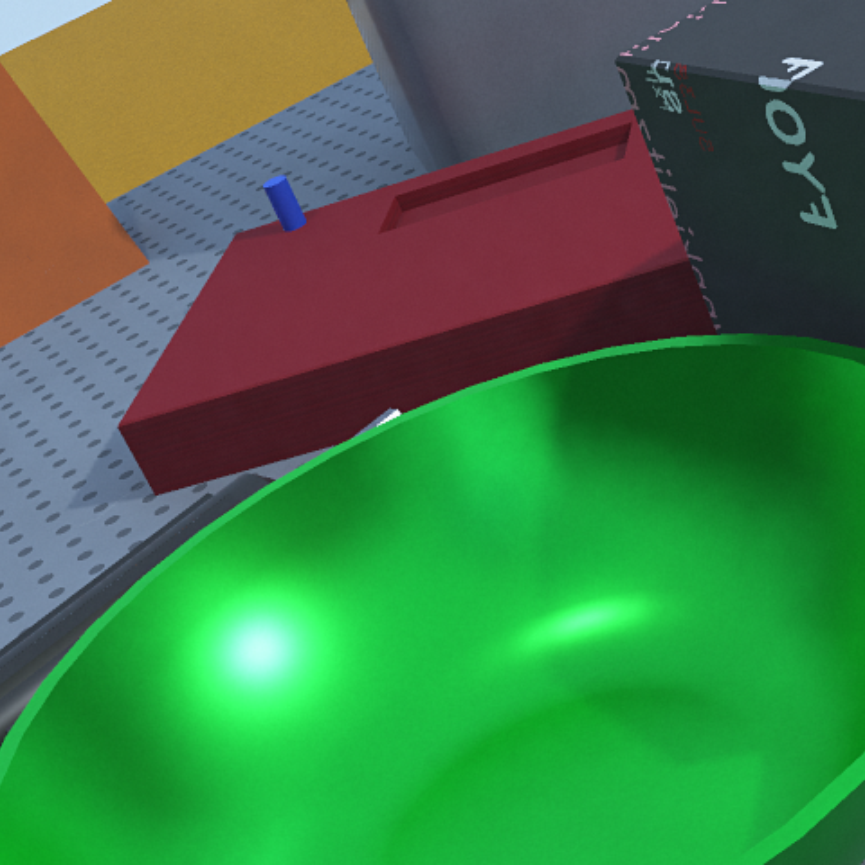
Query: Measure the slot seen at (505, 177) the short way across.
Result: About 2.3 centimeters.
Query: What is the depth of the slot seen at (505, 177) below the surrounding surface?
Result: About 0.4 centimeters.
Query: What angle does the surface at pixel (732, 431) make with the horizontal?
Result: About 58 deg.
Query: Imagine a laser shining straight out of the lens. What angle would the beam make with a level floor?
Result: About 24 deg.
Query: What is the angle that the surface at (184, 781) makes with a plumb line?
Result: About 40 deg.
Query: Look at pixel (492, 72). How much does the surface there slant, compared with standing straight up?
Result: About 0 deg.
